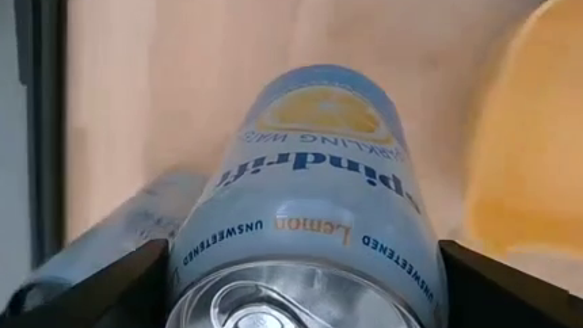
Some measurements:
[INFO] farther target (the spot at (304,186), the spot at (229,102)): the spot at (229,102)
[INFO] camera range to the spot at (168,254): 9.4 centimetres
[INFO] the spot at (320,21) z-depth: 28.7 centimetres
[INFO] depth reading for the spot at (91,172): 33.6 centimetres
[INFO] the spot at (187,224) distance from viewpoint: 9.2 centimetres
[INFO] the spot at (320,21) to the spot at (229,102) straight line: 8.1 centimetres
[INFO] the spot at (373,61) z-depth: 29.0 centimetres
